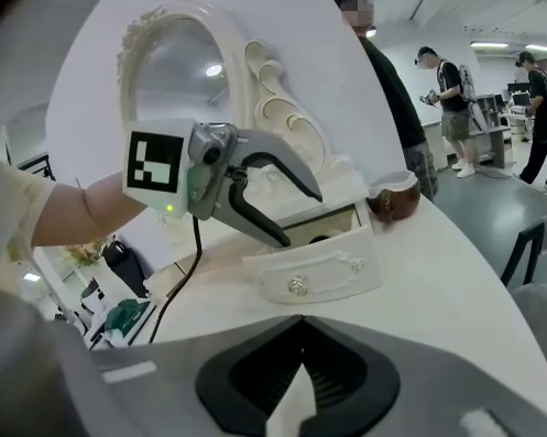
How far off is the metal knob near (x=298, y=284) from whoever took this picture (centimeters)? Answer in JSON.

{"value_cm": 16.3}

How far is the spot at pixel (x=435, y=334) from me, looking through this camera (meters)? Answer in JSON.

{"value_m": 0.076}

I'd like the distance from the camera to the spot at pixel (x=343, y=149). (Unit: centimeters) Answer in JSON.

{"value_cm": 30.5}

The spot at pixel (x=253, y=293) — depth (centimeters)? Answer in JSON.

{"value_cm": 27.0}

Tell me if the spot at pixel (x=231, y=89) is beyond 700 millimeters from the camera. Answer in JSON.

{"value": false}

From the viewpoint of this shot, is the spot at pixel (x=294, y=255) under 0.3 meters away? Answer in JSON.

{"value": true}

